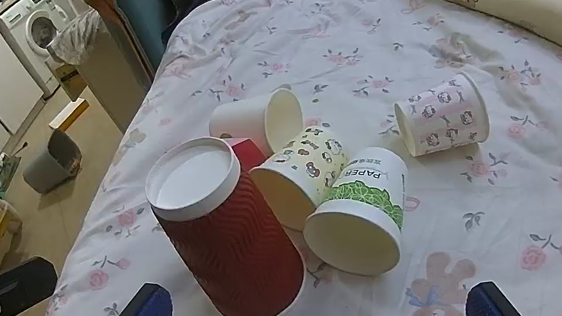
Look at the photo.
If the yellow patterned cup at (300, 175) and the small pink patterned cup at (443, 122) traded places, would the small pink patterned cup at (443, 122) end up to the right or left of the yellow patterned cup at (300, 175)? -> left
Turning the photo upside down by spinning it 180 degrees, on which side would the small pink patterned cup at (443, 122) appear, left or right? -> left
